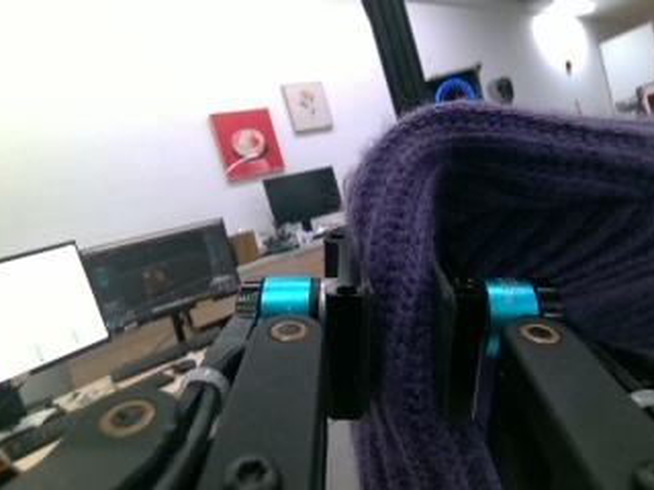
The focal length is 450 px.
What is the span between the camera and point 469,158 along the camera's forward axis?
9.9 centimetres

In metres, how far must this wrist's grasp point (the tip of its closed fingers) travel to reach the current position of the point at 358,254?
0.016

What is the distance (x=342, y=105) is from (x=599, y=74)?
421.1cm

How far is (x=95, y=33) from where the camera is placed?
287.3 centimetres

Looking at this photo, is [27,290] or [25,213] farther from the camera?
[25,213]

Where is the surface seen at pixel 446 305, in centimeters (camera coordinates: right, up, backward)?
(2.4, -1.2, -8.8)

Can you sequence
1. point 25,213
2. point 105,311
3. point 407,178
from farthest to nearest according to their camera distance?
point 25,213 > point 105,311 > point 407,178

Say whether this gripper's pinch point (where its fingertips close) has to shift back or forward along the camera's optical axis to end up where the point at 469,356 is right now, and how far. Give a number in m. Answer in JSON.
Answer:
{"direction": "back", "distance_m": 0.026}

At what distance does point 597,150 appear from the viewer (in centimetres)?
9.4

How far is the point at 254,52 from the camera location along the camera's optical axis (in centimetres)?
344.1

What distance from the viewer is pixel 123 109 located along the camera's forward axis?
2920mm

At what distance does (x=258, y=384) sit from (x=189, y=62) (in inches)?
138.08

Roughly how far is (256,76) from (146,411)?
3.662 m

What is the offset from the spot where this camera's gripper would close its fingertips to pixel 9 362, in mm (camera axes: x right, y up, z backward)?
(-956, -342, -1236)

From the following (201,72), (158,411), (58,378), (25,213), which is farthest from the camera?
(201,72)

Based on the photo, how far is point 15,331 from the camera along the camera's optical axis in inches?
53.90

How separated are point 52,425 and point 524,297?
1521mm

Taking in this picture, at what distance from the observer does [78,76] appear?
2798 mm

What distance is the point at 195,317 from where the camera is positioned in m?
2.428

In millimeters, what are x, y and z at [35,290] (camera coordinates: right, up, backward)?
(-911, -144, -1422)

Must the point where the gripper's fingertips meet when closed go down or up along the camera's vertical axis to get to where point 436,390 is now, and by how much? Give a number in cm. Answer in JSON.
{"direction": "down", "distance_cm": 2.3}

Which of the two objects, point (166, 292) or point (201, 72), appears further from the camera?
point (201, 72)

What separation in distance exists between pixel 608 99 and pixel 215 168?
5459 mm

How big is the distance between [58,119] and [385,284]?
10.428 ft

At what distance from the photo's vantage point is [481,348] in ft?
0.285

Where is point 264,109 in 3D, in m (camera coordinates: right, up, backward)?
(-0.477, 1.047, -3.440)
